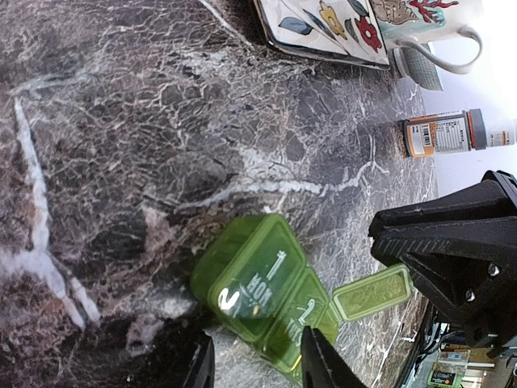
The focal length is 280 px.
Does sliding the flowered square plate near <325, 30> across to the green pill box near <254, 278> bring it closer to the camera or take it farther from the camera? -> Closer.
Which lateral direction increases the gripper's distance from the flowered square plate near <325, 30>? -> Left.
Considering only down and up in the image, which one brings the gripper closer to the flowered square plate near <325, 30>? -> Up.
Approaching the green pill box near <254, 278>: gripper down or up in the image? -> Up.
